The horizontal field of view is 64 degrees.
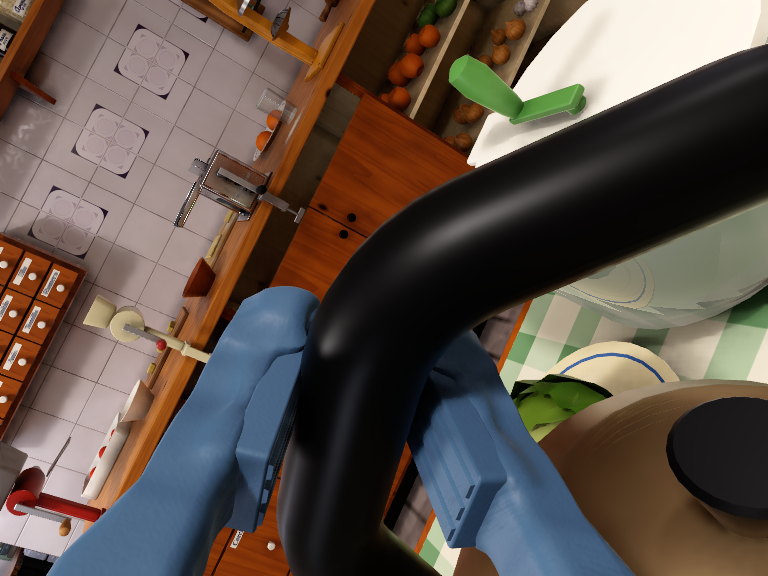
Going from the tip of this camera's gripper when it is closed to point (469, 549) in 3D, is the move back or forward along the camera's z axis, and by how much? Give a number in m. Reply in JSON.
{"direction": "forward", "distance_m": 0.061}

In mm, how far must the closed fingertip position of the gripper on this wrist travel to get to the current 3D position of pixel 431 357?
34

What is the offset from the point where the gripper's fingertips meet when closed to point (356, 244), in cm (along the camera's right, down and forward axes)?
(-7.6, -14.1, 170.6)

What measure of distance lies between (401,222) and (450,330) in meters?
0.017

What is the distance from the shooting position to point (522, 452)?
96 mm

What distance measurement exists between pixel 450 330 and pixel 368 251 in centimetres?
1.6

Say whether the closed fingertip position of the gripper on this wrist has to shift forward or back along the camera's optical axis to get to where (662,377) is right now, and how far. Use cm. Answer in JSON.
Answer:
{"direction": "forward", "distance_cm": 30.1}

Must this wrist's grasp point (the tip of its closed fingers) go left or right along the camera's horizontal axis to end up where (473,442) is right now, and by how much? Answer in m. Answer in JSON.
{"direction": "right", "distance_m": 0.020}

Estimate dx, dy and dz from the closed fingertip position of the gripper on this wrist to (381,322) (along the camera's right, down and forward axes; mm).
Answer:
(6, -7, -37)

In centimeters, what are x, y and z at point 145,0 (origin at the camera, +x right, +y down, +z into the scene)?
(-78.7, -94.9, 203.3)

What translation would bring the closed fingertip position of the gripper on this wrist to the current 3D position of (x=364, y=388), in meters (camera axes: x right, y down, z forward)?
(0.003, 0.003, -0.032)

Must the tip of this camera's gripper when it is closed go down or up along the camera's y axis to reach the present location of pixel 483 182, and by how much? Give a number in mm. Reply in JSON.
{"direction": "up", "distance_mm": 26}

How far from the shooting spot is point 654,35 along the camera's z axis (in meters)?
0.376

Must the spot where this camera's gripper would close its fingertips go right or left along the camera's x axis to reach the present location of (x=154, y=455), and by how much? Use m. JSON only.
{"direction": "left", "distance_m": 0.024}

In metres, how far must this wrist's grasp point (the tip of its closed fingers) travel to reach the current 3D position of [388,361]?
0.035

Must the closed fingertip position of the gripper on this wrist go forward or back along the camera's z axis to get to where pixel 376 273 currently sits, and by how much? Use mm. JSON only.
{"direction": "back", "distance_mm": 37}

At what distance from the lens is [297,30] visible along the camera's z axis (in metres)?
2.222

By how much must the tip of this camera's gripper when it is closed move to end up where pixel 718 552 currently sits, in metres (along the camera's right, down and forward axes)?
(0.076, 0.044, 0.006)

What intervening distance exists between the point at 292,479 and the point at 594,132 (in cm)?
7.4

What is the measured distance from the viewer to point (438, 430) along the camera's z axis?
3.93 inches
